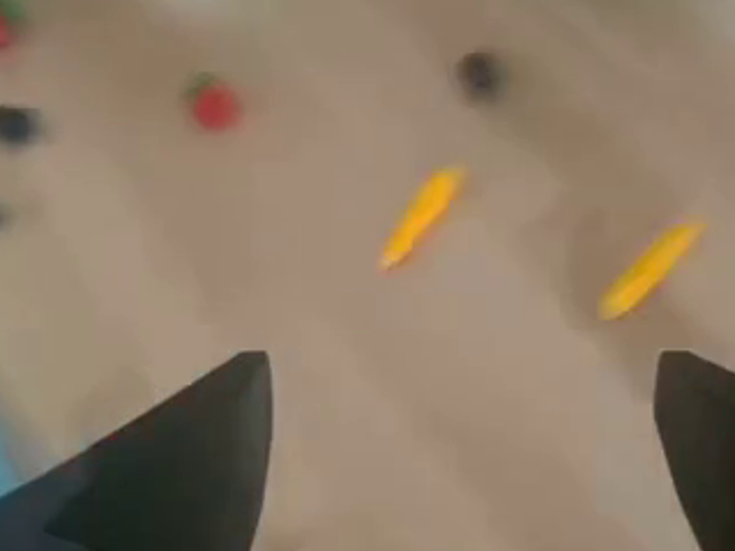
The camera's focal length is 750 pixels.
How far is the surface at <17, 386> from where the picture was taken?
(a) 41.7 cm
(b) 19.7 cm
a
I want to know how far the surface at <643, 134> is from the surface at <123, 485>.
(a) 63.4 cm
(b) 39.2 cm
b
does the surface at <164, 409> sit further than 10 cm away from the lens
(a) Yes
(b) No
b
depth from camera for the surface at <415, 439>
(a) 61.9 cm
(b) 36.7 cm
b
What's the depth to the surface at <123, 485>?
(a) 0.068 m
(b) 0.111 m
a
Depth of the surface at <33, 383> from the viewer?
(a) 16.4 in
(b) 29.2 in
a
